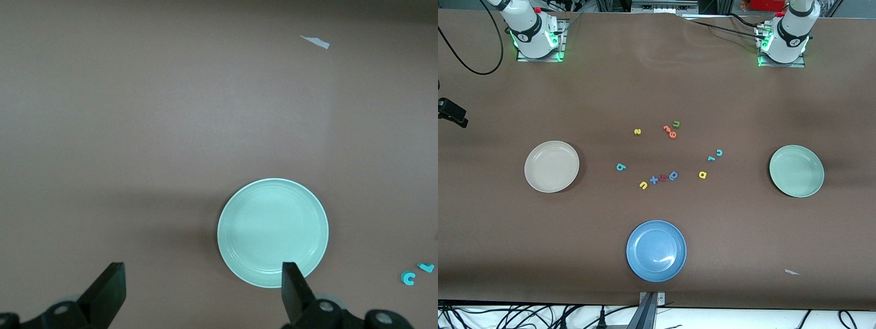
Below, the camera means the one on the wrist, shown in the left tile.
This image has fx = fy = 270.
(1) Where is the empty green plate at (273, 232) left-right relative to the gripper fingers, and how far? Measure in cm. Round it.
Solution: right by 11
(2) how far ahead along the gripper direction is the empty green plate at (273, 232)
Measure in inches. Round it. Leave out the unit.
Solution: 12
